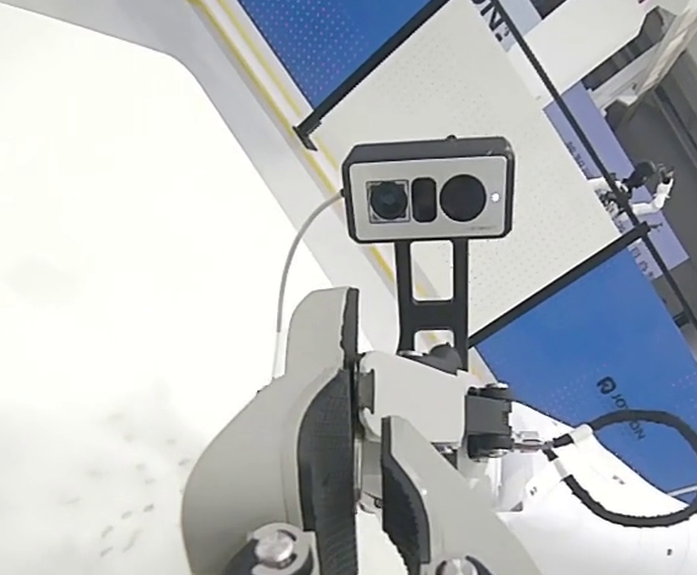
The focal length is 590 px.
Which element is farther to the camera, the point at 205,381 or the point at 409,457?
the point at 205,381

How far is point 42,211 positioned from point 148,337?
95 mm

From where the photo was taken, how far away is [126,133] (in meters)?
0.518

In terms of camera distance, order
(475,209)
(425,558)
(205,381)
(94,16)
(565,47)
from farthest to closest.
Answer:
(565,47)
(94,16)
(205,381)
(475,209)
(425,558)

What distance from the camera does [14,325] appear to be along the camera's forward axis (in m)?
0.310

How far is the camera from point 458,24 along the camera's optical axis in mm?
2924

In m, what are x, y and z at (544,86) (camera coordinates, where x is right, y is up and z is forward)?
(0.917, 0.922, 2.945)

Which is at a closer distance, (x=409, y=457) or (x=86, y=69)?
(x=409, y=457)

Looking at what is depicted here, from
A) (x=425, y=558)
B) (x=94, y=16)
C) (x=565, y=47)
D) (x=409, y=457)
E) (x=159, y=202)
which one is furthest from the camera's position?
(x=565, y=47)

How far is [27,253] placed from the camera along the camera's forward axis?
0.350 meters

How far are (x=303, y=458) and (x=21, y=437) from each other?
22.3 cm

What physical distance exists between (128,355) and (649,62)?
678.4 centimetres

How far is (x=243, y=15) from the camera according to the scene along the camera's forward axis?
127.44 inches

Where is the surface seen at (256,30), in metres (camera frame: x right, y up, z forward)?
(-0.442, 1.230, 3.233)

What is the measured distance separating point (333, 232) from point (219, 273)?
262.3cm

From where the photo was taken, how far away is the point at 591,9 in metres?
5.253

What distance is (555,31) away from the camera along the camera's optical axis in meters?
5.307

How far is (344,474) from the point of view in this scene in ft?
0.413

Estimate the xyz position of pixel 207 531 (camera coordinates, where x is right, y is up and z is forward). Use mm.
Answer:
(-25, -42, 99)

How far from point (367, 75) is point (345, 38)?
0.190 meters

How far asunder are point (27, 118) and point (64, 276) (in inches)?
5.00

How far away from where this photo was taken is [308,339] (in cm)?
15.2

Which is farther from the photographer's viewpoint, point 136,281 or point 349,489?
point 136,281
